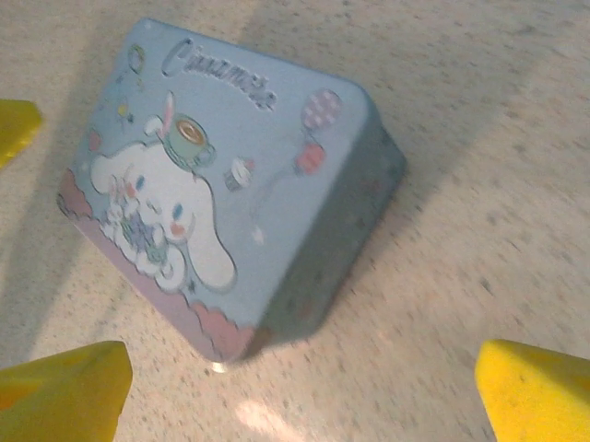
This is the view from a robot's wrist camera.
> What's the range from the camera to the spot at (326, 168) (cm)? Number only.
13.6
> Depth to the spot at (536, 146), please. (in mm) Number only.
170
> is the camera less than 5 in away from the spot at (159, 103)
no
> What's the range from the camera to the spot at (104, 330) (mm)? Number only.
301
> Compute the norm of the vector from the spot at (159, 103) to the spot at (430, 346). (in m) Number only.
0.188
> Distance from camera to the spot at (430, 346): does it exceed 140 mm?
yes
